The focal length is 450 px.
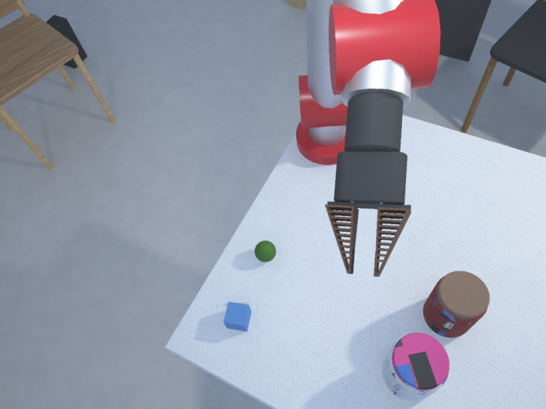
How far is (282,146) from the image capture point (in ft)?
6.95

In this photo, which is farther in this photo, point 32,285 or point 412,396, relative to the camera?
point 32,285

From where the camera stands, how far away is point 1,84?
71.84 inches

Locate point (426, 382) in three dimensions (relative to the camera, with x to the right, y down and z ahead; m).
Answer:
(0.224, 0.261, 0.652)

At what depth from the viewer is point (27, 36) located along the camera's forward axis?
197.7 centimetres

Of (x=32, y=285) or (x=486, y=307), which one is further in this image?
(x=32, y=285)

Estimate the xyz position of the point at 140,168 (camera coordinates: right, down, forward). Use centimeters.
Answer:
(-63.2, -17.4, 212.5)

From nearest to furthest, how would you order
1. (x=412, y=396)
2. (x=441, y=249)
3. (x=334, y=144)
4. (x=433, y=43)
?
(x=433, y=43) < (x=412, y=396) < (x=441, y=249) < (x=334, y=144)

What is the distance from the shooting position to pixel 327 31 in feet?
2.25

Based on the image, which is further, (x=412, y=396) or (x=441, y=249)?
(x=441, y=249)

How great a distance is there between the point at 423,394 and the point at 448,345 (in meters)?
0.14

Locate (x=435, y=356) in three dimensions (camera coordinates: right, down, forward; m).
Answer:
(0.243, 0.228, 0.670)

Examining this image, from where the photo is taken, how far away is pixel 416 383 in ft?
2.14

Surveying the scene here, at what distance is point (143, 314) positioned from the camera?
174.7 centimetres

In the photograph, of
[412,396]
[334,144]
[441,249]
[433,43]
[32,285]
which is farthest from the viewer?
[32,285]

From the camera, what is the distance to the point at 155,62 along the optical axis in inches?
98.61

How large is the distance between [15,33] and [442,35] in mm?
2021

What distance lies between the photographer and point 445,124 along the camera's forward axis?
2.10 m

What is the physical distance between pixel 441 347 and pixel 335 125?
1.538ft

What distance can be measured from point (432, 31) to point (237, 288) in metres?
0.57

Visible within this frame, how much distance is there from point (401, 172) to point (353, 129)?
0.08m

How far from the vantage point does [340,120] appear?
900mm

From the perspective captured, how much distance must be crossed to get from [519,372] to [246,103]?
181.1 cm
